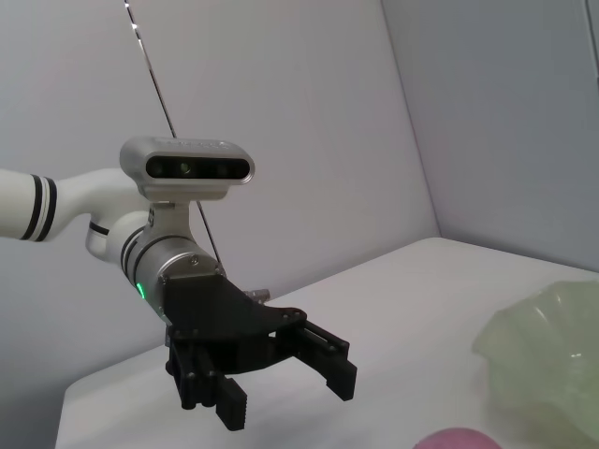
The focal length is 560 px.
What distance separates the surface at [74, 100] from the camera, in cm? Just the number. 76.0
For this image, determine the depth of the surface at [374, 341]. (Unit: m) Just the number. 0.633
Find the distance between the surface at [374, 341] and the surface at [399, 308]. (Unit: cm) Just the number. 8.5
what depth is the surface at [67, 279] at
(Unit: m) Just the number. 0.785
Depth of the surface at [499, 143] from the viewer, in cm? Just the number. 72.4
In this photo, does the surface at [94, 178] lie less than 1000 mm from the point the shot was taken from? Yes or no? yes
